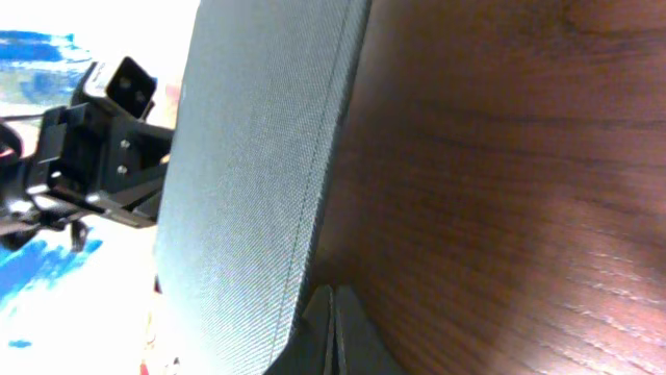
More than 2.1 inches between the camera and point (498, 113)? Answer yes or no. Yes.
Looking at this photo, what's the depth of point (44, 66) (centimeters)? About 91.0 centimeters.
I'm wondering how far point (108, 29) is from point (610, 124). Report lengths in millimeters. About 1186 millimeters, straight-line.
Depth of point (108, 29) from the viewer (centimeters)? Depth: 94.8 centimeters.
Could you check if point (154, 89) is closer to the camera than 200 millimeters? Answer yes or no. No.
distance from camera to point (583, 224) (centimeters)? I'd say 10.0 centimeters.
